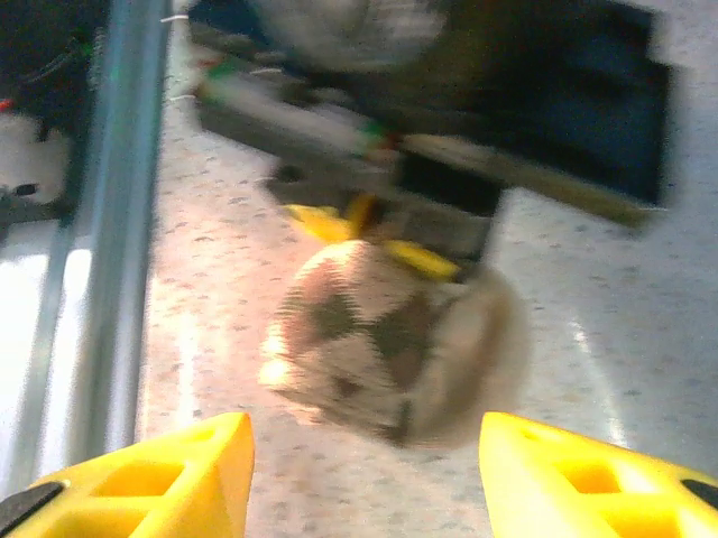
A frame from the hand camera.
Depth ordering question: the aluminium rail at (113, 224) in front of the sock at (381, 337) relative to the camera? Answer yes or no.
no
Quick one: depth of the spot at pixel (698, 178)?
21.0 cm
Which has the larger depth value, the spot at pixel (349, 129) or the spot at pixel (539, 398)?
the spot at pixel (539, 398)
